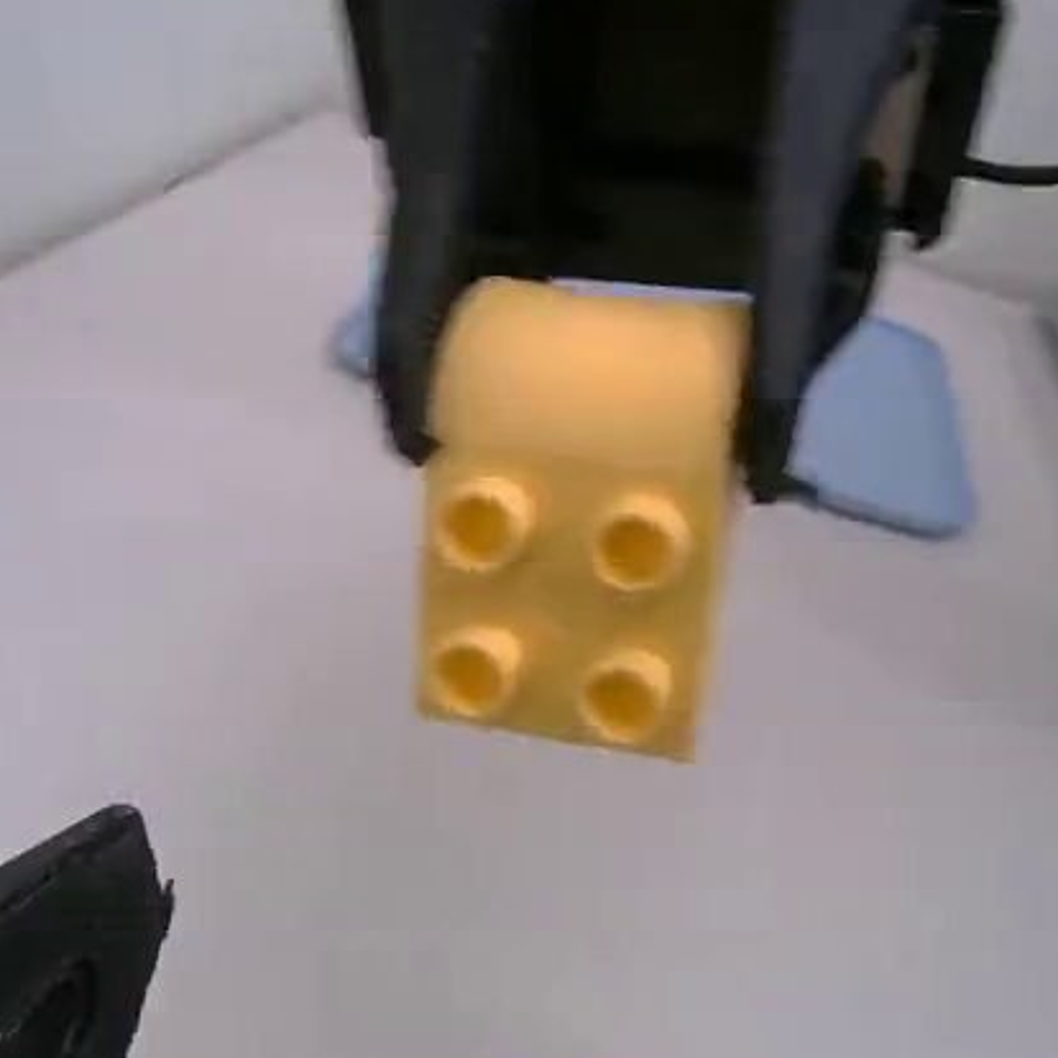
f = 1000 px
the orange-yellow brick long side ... 46 millimeters
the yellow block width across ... 31 millimeters
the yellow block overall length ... 46 millimeters
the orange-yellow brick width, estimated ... 31 millimeters
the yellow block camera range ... 99 millimeters
